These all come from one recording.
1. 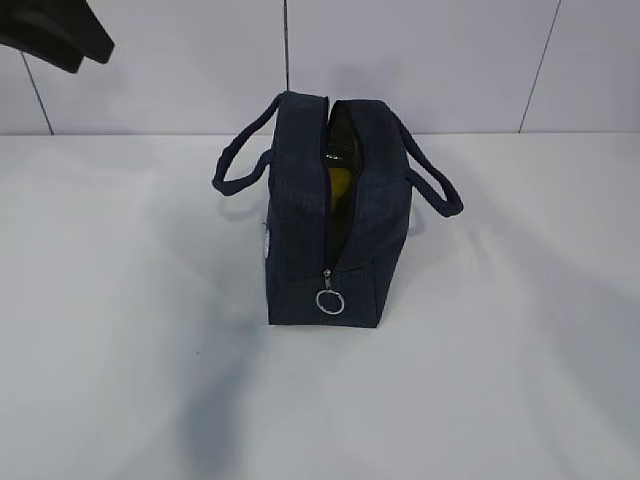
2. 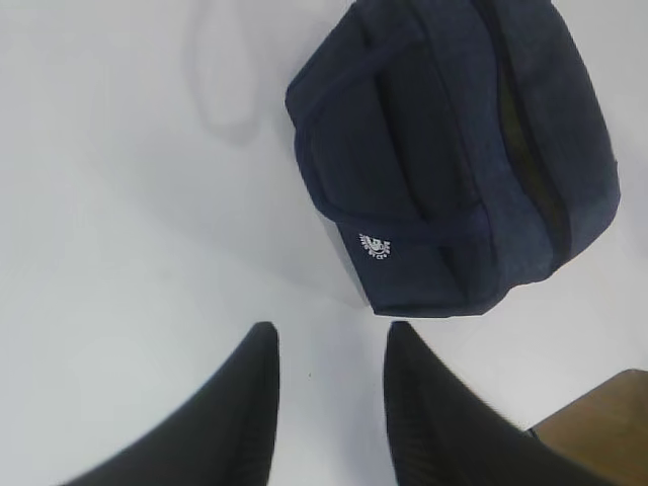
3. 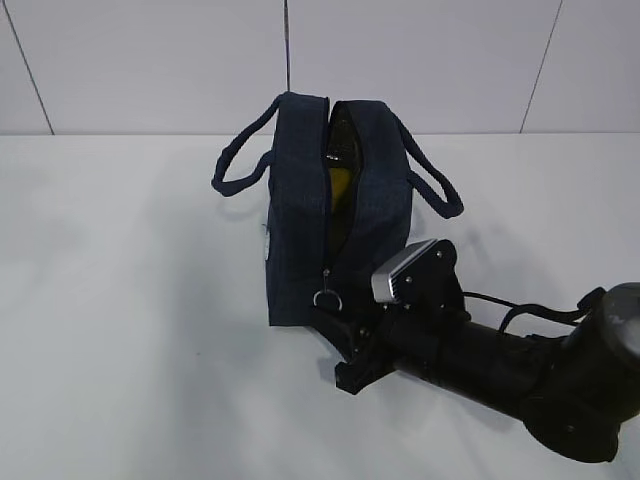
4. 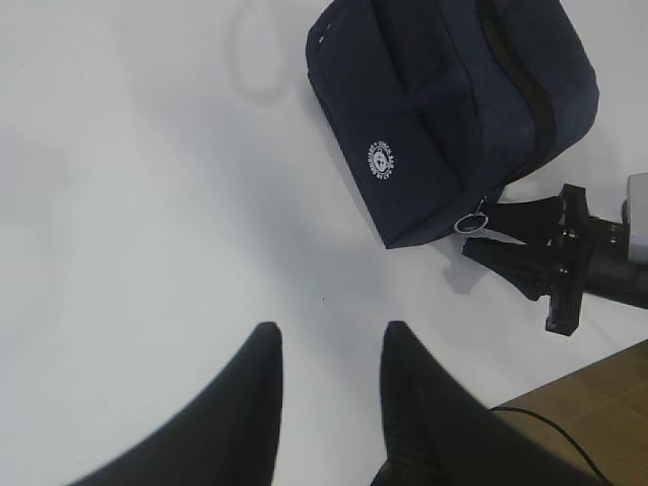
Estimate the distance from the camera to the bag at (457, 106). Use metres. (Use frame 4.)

0.356 metres

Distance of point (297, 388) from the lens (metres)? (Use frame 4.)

0.415 metres

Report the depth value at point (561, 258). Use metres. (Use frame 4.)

0.348 metres

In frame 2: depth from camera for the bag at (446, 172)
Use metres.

0.284 metres

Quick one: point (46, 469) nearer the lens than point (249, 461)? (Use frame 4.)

no

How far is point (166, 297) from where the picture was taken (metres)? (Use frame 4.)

0.417 metres

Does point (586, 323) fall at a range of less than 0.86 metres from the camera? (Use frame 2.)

yes

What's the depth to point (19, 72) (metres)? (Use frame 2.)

0.352 metres

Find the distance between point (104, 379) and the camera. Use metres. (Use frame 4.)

0.383 metres

